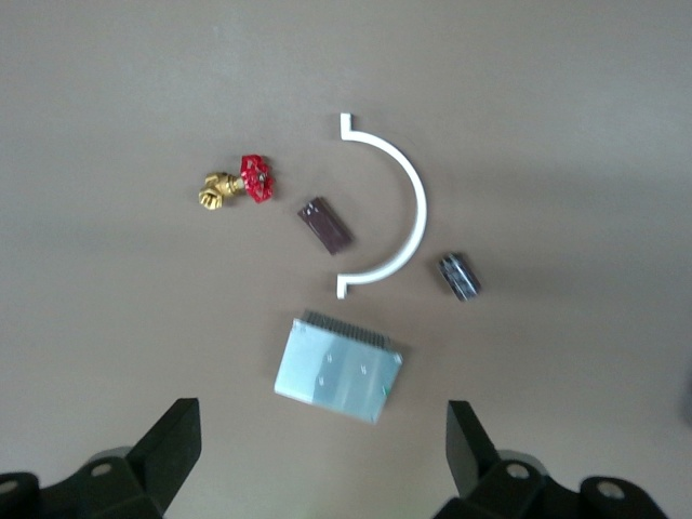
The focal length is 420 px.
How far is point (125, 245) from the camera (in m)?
0.500
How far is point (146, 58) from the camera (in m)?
0.435
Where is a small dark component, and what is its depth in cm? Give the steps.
Pixel: (318, 215)
Endpoints: (308, 203), (344, 247)
Size in the image = √((344 − 308)² + (247 − 203)²) = 57 px
Actual size ≈ 6.3 cm
Depth = focal length × actual size ÷ size in the image = 420 × 6.3 ÷ 57 = 46.4 cm
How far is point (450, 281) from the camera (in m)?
0.461
